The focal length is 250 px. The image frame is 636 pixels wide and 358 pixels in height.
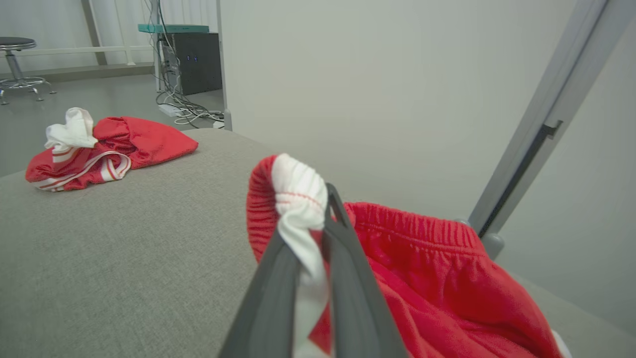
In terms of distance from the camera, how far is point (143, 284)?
0.726ft

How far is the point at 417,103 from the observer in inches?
21.59

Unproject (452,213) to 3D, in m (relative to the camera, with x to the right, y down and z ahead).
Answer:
(0.328, 0.089, 0.584)

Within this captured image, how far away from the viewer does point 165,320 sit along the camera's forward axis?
0.20 metres

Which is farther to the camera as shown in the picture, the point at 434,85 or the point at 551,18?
the point at 434,85

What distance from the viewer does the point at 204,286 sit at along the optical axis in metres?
0.23

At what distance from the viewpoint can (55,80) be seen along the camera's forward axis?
6.740ft

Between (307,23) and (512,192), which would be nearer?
(512,192)

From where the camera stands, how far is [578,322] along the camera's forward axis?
24.0 cm

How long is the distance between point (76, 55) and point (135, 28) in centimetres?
57.6

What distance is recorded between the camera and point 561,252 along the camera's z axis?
46.2 centimetres

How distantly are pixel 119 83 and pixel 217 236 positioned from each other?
2.67 meters

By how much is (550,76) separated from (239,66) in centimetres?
90.0

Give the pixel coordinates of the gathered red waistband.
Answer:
[417, 234]

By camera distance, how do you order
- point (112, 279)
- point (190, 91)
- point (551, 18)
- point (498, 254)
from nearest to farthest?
point (112, 279) → point (551, 18) → point (498, 254) → point (190, 91)

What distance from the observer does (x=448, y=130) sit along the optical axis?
1.721 ft

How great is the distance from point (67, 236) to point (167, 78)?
2.03 metres

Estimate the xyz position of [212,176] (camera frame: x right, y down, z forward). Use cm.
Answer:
(-16.5, -0.1, 38.8)
